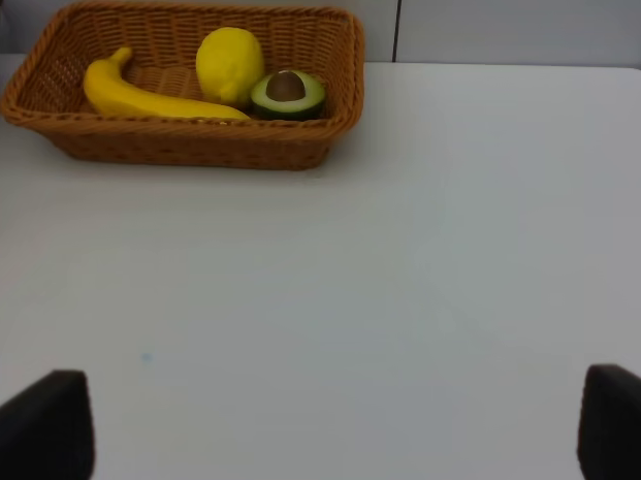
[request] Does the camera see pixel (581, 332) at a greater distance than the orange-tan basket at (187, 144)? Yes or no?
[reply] No.
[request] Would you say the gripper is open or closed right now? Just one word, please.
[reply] Open
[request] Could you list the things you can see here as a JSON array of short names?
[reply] ["wicker basket", "banana", "yellow lemon-like fruit", "halved avocado", "white table", "black gripper fingers"]
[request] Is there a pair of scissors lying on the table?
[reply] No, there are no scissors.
